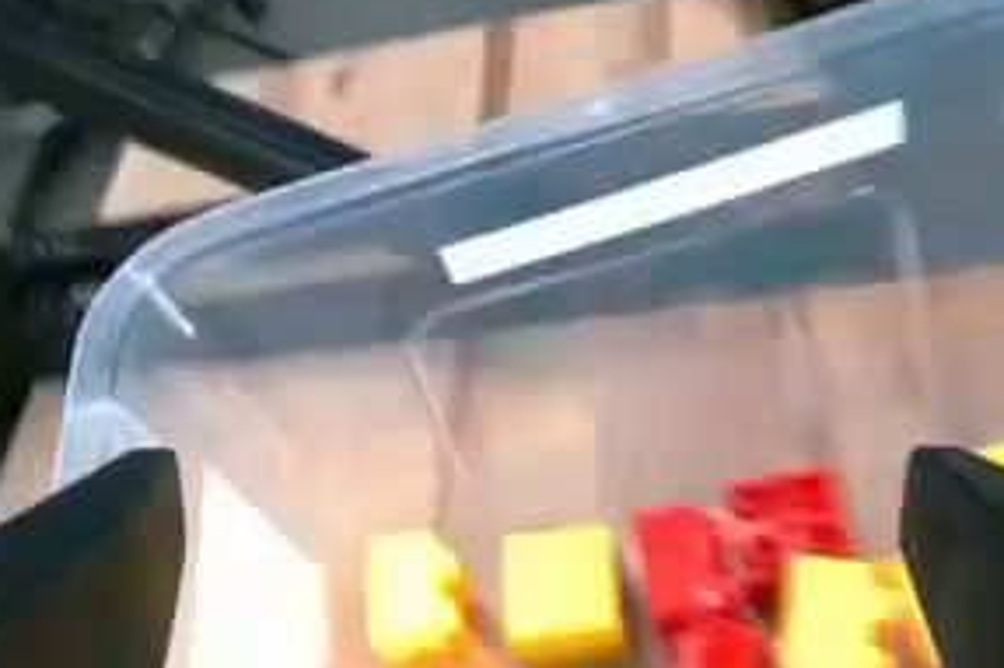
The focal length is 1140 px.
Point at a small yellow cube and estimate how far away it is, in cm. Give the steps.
Location: (561, 627)
Endpoints: (504, 604), (619, 593)
Apparent size = √((619 − 504)² + (604 − 593)²) = 116 px
Physical size ≈ 3.1 cm
Depth = focal length × physical size / apparent size = 1140 × 3.1 / 116 = 30.5 cm
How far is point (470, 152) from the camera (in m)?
0.261
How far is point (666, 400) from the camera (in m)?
0.377
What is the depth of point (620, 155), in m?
0.262
